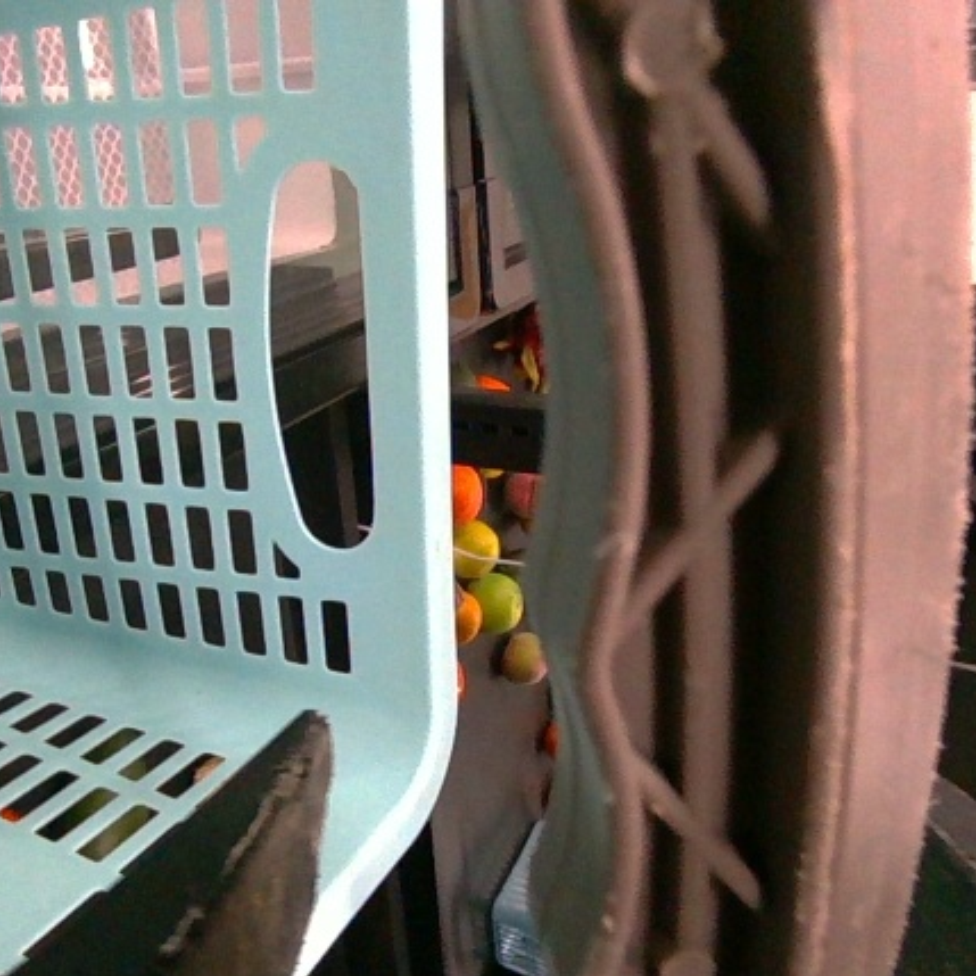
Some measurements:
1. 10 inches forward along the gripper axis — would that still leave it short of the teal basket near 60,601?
no
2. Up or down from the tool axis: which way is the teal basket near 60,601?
down
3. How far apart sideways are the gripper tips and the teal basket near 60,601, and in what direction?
left 164 millimetres
